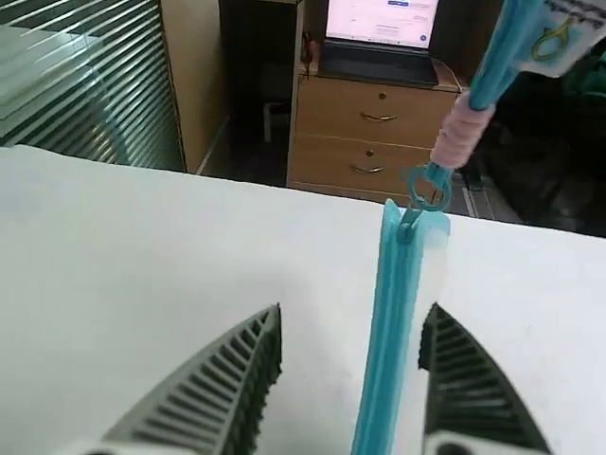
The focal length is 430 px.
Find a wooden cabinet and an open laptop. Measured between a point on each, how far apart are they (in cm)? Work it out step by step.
Wooden cabinet: pixel (374, 134), depth ≈ 145.0 cm
Open laptop: pixel (383, 27), depth ≈ 146.4 cm
Gap in the image plane ≈ 36.5 cm
Depth gap = 146.4 - 145.0 = 1.4 cm
Straight-line distance = √(gap in the image plane² + depth gap²) = √(36.5² + 1.4²) = 36.5 cm
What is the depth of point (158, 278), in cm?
47.0
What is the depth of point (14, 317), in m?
0.415
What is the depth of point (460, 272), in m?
0.533
